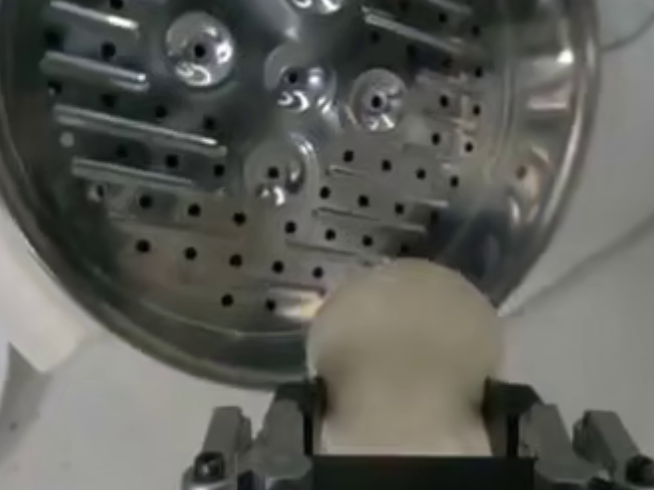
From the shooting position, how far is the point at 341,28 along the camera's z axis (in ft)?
1.19

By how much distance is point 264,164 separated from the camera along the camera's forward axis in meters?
0.36

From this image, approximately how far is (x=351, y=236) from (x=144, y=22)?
0.16m

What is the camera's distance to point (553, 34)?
363mm

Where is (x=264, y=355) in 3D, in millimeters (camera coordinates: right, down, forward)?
(-31, 55, 333)

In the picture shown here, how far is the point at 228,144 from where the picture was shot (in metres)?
0.35

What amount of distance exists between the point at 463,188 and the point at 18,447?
0.36 metres

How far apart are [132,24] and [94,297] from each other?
0.455 feet

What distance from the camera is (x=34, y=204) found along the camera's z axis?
0.890 feet

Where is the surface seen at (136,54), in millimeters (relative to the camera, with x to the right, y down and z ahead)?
(-92, -93, 329)

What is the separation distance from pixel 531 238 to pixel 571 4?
0.13 metres

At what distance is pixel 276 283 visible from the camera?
1.234 ft

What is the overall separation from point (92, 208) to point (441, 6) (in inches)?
8.85

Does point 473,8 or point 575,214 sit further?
point 575,214

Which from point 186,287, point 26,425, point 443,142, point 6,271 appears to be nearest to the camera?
point 6,271

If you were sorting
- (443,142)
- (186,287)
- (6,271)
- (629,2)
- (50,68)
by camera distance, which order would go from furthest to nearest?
(629,2) > (443,142) > (186,287) > (50,68) > (6,271)

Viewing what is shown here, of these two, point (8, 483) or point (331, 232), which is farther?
point (8, 483)

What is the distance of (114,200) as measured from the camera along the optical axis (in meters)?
0.34

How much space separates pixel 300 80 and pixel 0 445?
337 millimetres

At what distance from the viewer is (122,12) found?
1.059ft

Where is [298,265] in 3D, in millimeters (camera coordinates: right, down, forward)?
(-16, 12, 379)

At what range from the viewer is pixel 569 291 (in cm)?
62.4

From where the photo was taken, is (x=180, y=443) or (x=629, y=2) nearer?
(x=180, y=443)
